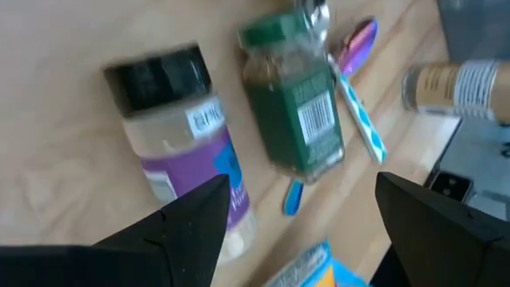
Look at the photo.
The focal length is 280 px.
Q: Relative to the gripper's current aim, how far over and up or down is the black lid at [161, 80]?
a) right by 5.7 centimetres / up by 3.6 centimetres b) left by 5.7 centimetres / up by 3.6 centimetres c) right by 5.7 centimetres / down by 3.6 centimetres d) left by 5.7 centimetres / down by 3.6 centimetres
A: b
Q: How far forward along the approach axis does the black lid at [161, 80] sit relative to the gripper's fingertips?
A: 1.9 centimetres
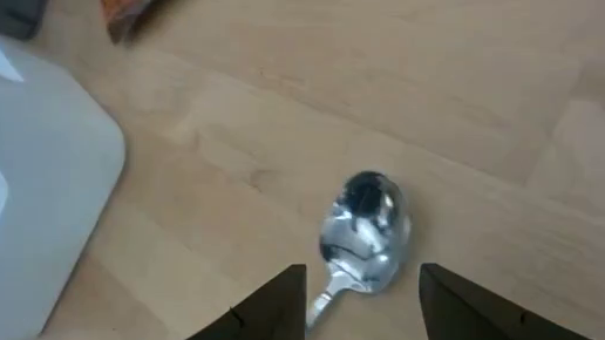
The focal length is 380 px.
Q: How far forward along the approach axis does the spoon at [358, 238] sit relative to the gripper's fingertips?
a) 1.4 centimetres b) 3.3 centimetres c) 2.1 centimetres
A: b
